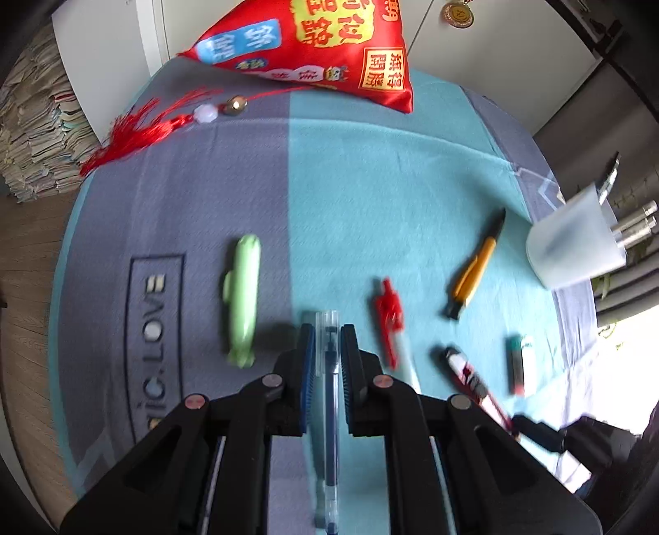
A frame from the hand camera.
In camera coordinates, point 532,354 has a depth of 5.7 in.
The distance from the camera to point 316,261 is 5.7 in.
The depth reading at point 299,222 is 5.9 in.
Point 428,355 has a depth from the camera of 5.5 in.
